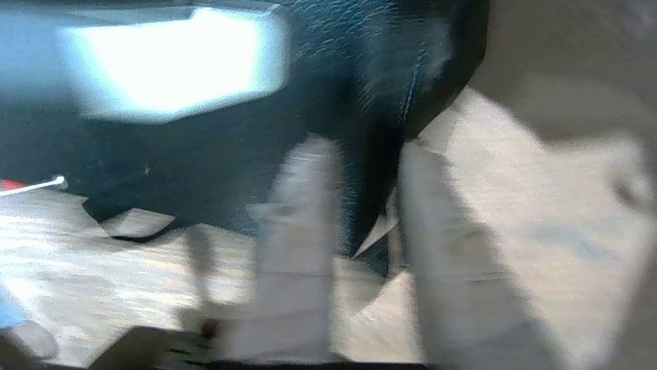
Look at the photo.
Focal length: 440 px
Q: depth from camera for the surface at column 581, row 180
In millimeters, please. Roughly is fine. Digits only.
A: 301
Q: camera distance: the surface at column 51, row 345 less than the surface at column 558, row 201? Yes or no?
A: No.
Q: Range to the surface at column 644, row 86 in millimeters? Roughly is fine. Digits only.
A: 255
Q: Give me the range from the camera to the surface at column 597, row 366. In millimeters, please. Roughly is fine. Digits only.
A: 411
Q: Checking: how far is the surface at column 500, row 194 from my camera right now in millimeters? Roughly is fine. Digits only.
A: 324
